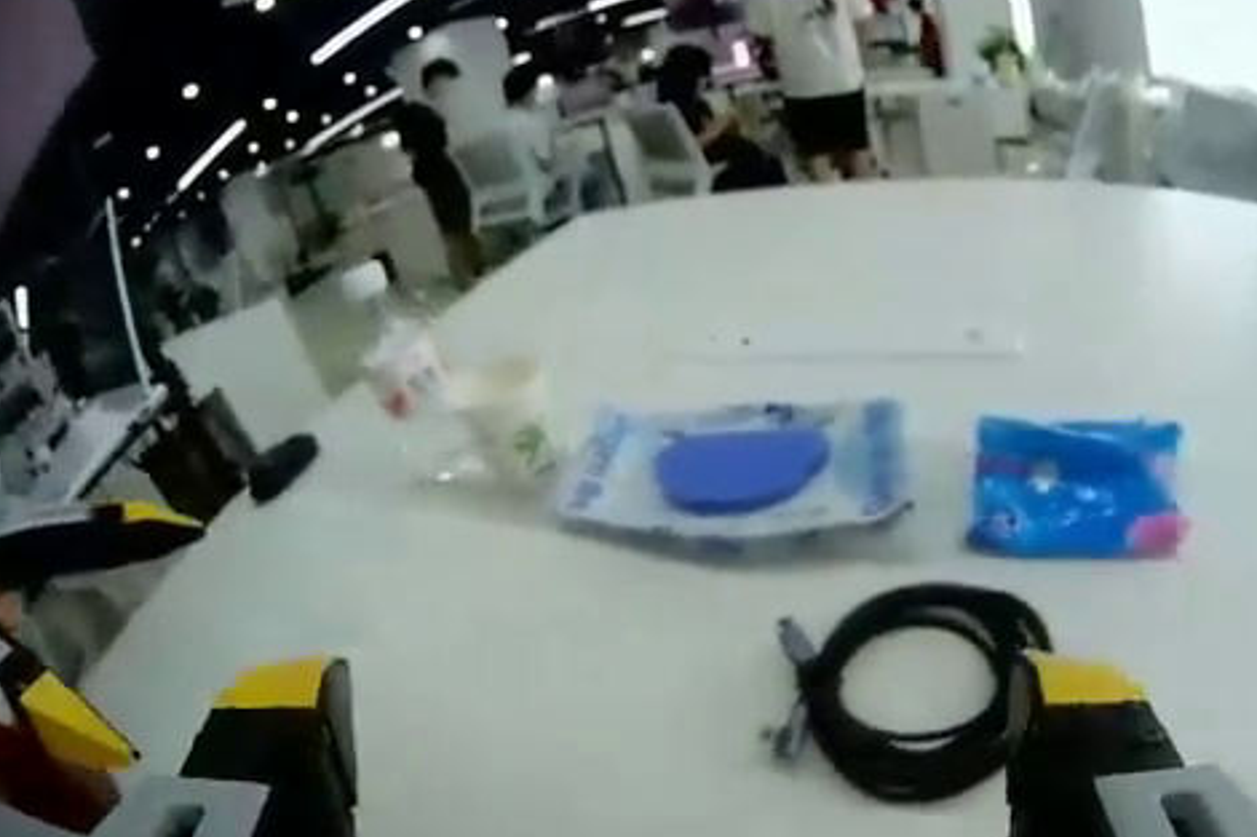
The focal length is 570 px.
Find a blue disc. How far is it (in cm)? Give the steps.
Position in the image: (726, 471)
Endpoints: (656, 477), (819, 468)
Apparent size = sqrt((819 - 656)**2 + (477 - 468)**2) = 163 px
True size ~ 9.8 cm
Distance from the camera = focal length * true size / apparent size = 570 * 9.8 / 163 = 34.3 cm
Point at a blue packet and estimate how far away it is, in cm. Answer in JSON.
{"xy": [1081, 490], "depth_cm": 24.2}
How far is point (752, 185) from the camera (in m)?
2.30
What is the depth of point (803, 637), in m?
0.23
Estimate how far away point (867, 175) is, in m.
2.39
